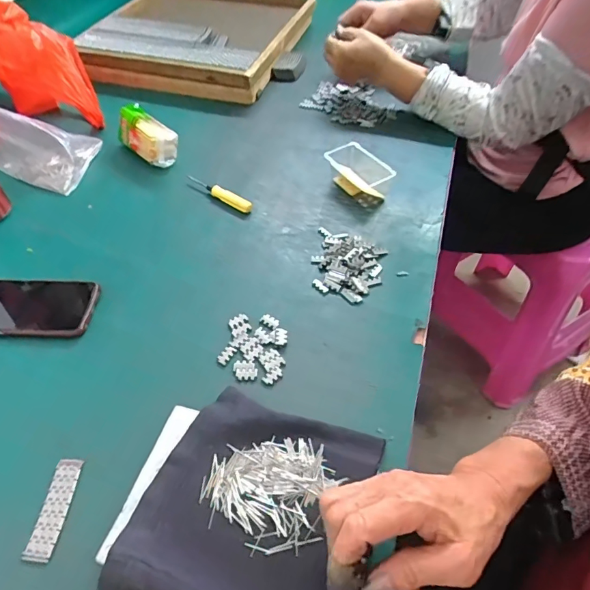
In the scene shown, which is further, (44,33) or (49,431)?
(44,33)

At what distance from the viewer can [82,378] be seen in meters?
0.477

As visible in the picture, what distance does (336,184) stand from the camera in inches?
25.67

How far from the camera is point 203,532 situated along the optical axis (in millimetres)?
354

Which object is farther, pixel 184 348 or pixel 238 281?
pixel 238 281

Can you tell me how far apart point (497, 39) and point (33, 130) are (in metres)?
0.781

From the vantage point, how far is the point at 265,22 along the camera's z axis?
975mm

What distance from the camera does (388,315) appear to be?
0.508 metres

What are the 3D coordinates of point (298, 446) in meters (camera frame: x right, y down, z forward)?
(0.003, 0.135, 0.401)

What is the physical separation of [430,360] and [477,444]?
235 mm

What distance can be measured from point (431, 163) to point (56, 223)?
53.8 cm

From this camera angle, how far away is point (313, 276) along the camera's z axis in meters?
0.547

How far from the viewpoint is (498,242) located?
33.84 inches

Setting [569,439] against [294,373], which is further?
[294,373]

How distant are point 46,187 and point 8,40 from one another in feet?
0.784

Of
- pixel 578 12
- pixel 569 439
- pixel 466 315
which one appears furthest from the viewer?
pixel 466 315

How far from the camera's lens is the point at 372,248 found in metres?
0.565

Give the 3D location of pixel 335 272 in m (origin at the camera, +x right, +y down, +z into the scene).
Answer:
(0.049, -0.028, 0.544)

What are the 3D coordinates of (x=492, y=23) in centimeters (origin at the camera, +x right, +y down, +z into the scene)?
(36.5, -50.1, 83.2)

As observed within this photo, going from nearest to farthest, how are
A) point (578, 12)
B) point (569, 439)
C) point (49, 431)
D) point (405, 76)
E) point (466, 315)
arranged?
point (569, 439) < point (49, 431) < point (578, 12) < point (405, 76) < point (466, 315)

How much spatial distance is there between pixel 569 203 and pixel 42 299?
0.808 metres

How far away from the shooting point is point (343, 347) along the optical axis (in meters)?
0.483

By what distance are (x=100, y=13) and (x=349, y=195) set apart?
2.928 ft
